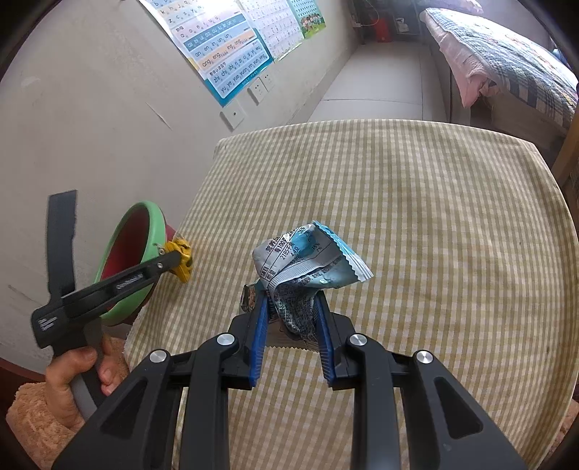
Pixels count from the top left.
Range to pixel (236, 324)? (in centimetres) Tell me briefly.
The camera sees pixel (236, 324) at a depth of 8.7 centimetres.

Determine whether pixel (117, 353) or pixel (372, 325) is closer to the camera. Tell me briefly.
Out of pixel (117, 353) and pixel (372, 325), closest to the camera is pixel (372, 325).

Next, the distance between pixel (372, 325) and pixel (191, 383). (in centimetres) Tell me briefly.
Taking depth into account, pixel (372, 325) and pixel (191, 383) are 15.3 centimetres apart.

distance from pixel (181, 80) to pixel (127, 306)? (in centimetres) Tell me briefly.
In the real scene, pixel (181, 80) and pixel (127, 306) are separated by 62.3 centimetres, point to point.

Which is the far one, pixel (127, 306) or pixel (468, 302)? Tell me briefly.
For pixel (127, 306) versus pixel (468, 302), the deeper object is pixel (127, 306).

Checking: how far is pixel (468, 302) from pixel (117, 353)? (in centimetres) Tell me briefly.
The vector from pixel (468, 302) to pixel (117, 353) has a length of 42.3 centimetres.

